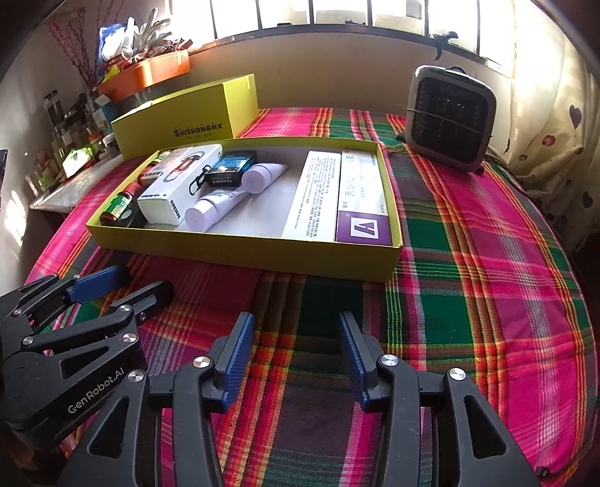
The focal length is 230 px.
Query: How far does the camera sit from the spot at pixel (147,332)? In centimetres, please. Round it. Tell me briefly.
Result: Somewhere near 13 centimeters.
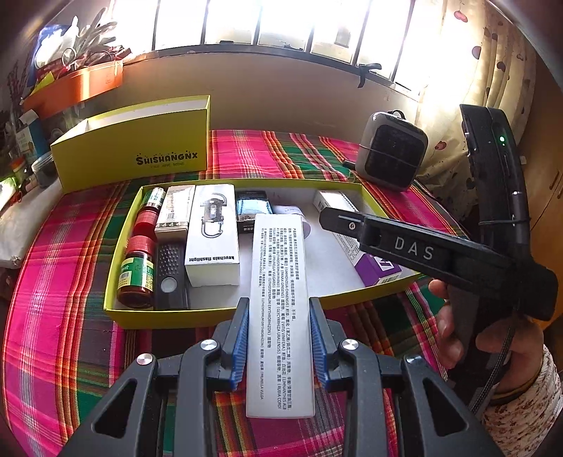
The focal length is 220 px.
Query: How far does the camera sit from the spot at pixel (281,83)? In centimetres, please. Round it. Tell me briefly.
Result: Somewhere near 45 centimeters.
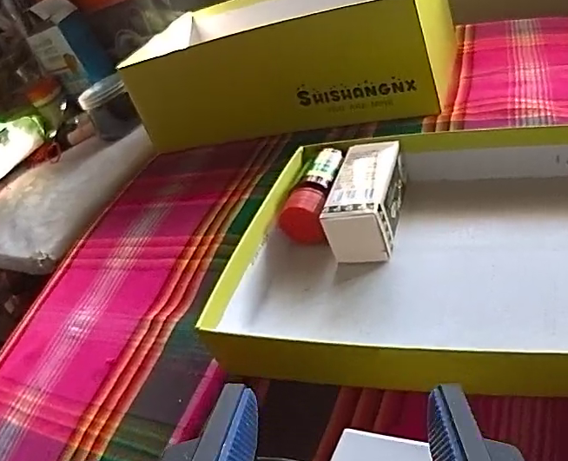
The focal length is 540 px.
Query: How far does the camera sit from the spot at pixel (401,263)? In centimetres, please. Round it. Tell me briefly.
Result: Somewhere near 27 centimeters.
